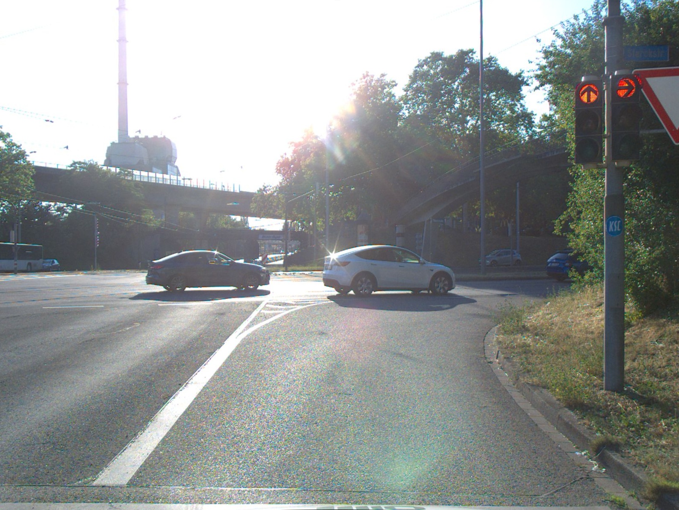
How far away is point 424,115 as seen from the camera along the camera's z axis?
7262 cm

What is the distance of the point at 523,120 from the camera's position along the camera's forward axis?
7446cm

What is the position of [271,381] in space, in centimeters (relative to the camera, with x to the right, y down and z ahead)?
(-79, 140, 795)

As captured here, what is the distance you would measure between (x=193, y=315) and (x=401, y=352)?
7172mm

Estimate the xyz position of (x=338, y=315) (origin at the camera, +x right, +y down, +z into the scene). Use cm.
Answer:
(-2, 135, 1605)

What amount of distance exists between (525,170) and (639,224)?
3523 cm

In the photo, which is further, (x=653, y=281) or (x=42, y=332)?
(x=42, y=332)

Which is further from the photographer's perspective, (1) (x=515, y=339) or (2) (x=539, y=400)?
(1) (x=515, y=339)

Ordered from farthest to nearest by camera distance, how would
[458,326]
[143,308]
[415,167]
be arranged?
1. [415,167]
2. [143,308]
3. [458,326]

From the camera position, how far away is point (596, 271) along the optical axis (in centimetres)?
1262

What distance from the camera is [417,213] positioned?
244ft

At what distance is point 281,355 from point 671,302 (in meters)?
6.21

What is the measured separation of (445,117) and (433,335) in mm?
64031

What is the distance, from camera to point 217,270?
2464cm

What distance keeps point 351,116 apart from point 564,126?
67387 mm

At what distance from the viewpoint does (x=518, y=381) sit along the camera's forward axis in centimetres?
829

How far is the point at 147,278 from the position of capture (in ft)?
78.1

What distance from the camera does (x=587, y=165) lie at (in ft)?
23.0

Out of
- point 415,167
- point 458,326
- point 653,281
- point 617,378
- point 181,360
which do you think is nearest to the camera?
point 617,378

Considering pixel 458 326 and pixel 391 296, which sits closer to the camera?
pixel 458 326

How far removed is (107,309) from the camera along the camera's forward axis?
58.0 feet

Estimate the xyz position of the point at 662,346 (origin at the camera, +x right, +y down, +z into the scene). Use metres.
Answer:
(4.07, 1.10, 8.66)

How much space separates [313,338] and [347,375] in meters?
3.41
